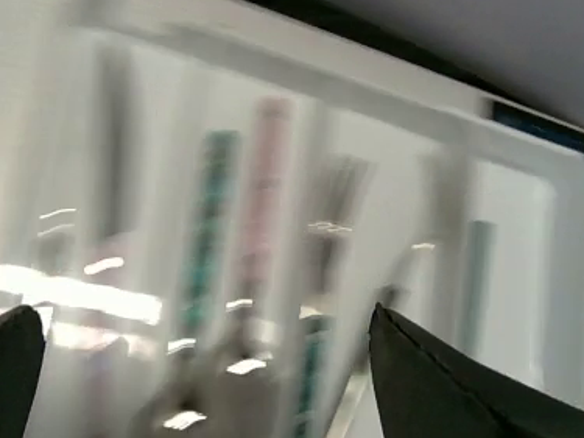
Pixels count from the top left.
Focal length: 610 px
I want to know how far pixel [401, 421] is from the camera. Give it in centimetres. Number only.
12.6
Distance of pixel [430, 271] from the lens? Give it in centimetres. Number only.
41.1
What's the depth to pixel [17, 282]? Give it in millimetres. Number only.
306
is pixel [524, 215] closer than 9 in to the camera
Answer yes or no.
No
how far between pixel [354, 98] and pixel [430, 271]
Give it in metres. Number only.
0.124
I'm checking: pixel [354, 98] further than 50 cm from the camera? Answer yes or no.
No
